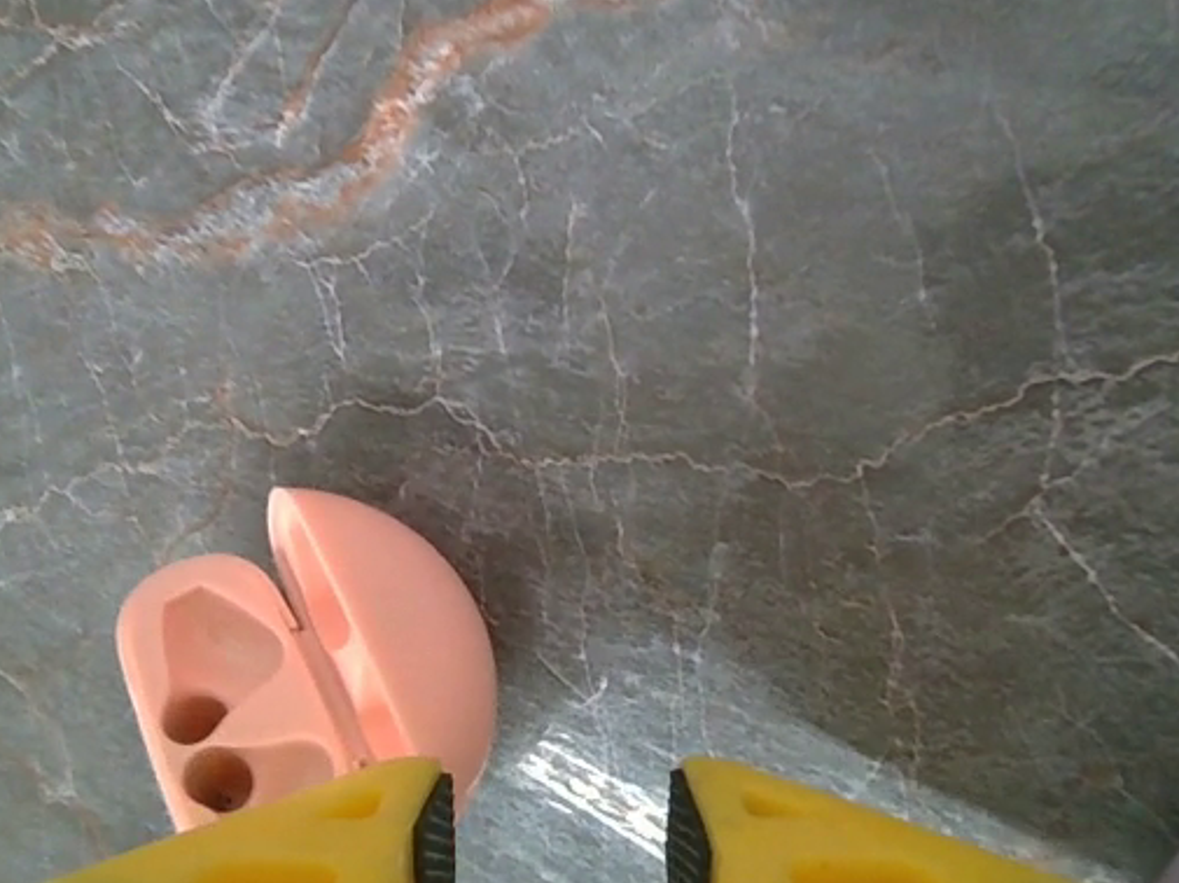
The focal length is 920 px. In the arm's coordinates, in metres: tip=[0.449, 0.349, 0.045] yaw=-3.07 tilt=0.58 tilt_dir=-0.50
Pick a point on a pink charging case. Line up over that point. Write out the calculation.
Pink charging case: at (304, 662)
Spot straight below the gripper: (643, 719)
Gap right in the picture ≈ -0.036 m
Gap up in the picture ≈ 0.008 m
Picture right, in the arm's axes = (cos(yaw), sin(yaw)) = (cos(-3.07), sin(-3.07)) = (-0.997, -0.072)
Picture up, in the arm's axes = (-sin(yaw), cos(yaw)) = (0.072, -0.997)
Move = gap right × picture right + gap up × picture up = -0.036 × (-0.997, -0.072) + 0.008 × (0.072, -0.997) = (0.036, -0.005) m
Target = tip + move = (0.449, 0.349) + (0.036, -0.005) = (0.485, 0.344) m
Length of the move = √(0.036² + (-0.005)²) = 0.036 m
Lined up to begin with (within 0.02 m)? 0.036 ≥ 0.02, so no
